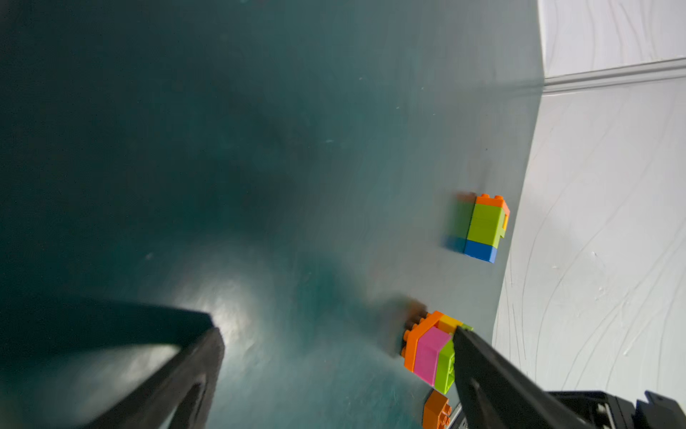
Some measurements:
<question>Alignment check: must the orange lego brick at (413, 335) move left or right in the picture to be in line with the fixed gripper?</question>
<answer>Left.</answer>
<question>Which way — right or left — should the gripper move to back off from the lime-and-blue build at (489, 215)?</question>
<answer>Left.</answer>
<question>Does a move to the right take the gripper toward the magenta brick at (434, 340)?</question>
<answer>Yes.</answer>
